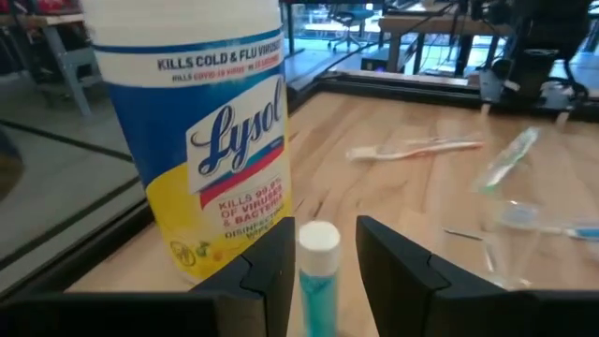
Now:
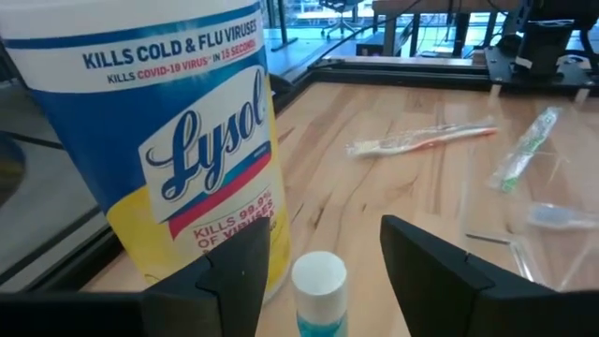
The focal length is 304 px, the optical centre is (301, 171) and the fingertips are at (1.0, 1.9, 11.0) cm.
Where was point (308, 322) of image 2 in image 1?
[308, 275]
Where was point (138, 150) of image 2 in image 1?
[185, 133]
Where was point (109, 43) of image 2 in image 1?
[178, 52]
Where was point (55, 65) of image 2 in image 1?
[135, 66]
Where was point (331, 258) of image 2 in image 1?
[329, 226]
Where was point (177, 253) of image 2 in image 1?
[203, 221]
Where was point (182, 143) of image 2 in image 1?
[219, 130]
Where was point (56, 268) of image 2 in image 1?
[88, 237]
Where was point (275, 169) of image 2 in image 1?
[286, 160]
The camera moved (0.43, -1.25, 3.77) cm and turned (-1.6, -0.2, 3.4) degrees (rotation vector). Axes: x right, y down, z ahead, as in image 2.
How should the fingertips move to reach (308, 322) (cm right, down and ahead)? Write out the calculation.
In image 1: (308, 275)
Lens distortion: small
Corrected for the turn = (308, 275) rotated by (1.6, 0.2, -3.4) degrees = (315, 265)
Shift in y = 265 - 322 = -57 px
Pixels from centre = 265 - 171 = 94 px
Depth = (focal length * move down - pixels from centre * move ahead) / shift = (304 * (-1.25) - 94 * 3.77) / (-57) = (-380 - 354.38) / (-57) = -734.38 / (-57) = 12.9 cm
Right of the camera = (x - centre x) * depth / focal length = (308 - 301) * 12.9 / 304 = 0.3 cm
Down from the camera = (y - centre y) * depth / focal length = (322 - 171) * 12.9 / 304 = 6.4 cm
From the fingertips = (right, down, depth) - fingertips = (0.3, 6.4, 12.9) - (1.0, 1.9, 11.0) = (-0.7, 4.5, 1.9) cm
Would the fingertips close on that exact spot? no
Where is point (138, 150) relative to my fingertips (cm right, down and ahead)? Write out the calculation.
In image 1: (185, 133)
Lens distortion: small
Corrected for the turn = (185, 133) rotated by (1.6, 0.2, -3.4) degrees = (183, 131)
Shift in x = 183 - 138 = 45 px
Pixels from centre = 183 - 301 = -118 px
Depth = (focal length * move right - pixels from centre * move ahead) / shift = (304 * 0.43 - (-118) * 3.77) / 45 = (130.72 - (-444.86)) / 45 = 575.58 / 45 = 12.8 cm
Right of the camera = (x - centre x) * depth / focal length = (138 - 301) * 12.8 / 304 = -6.9 cm
Down from the camera = (y - centre y) * depth / focal length = (150 - 171) * 12.8 / 304 = -0.9 cm
From the fingertips = (right, down, depth) - fingertips = (-6.9, -0.9, 12.8) - (1.0, 1.9, 11.0) = (-7.9, -2.8, 1.8) cm
Would the fingertips close on that exact spot? no
